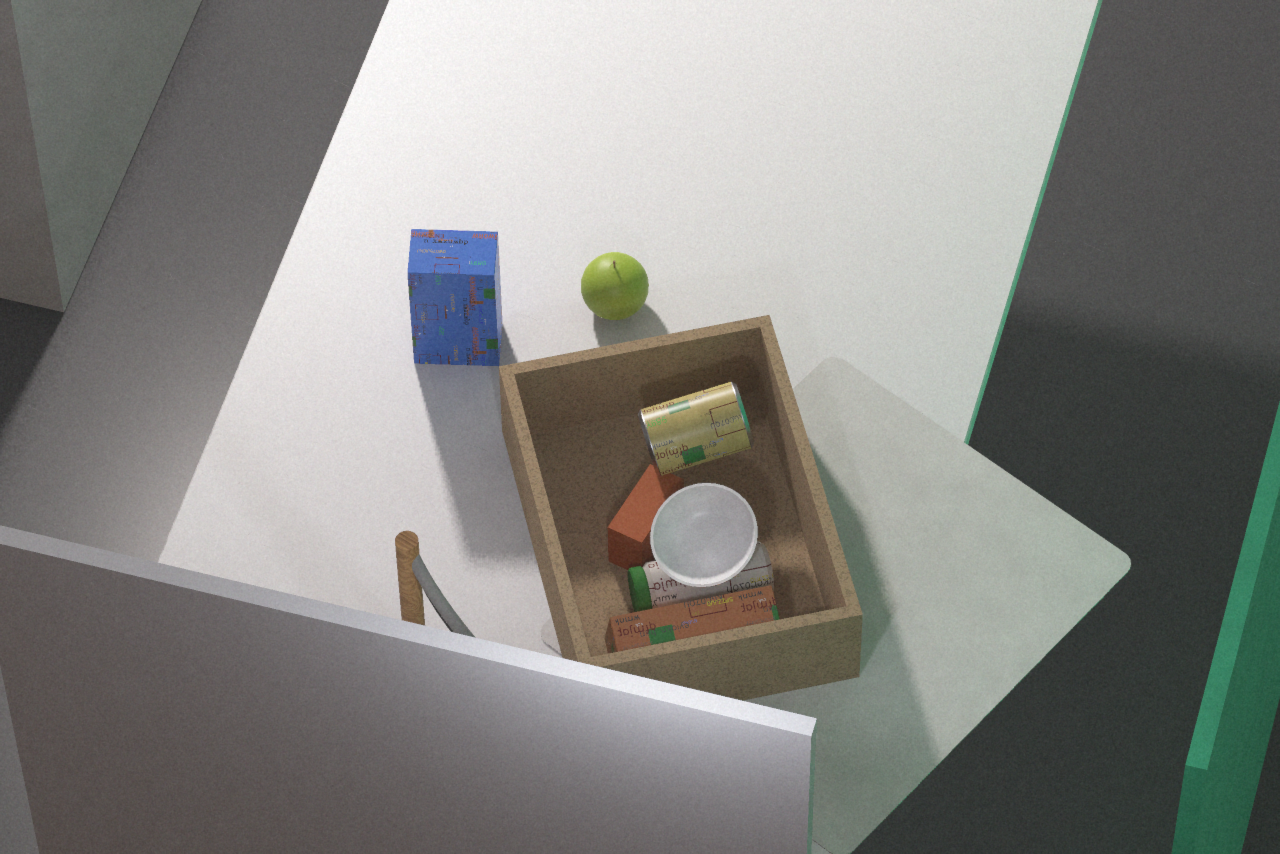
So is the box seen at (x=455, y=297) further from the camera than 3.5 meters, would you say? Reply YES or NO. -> YES
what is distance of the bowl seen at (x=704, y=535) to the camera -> 5.23 meters
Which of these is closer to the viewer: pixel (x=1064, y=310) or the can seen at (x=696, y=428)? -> The can seen at (x=696, y=428)
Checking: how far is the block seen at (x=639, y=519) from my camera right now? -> 5.25 meters
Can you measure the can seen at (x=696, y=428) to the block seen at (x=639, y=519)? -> 0.12 meters
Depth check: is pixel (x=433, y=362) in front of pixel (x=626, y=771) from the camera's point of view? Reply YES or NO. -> NO
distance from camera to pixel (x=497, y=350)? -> 5.44 meters
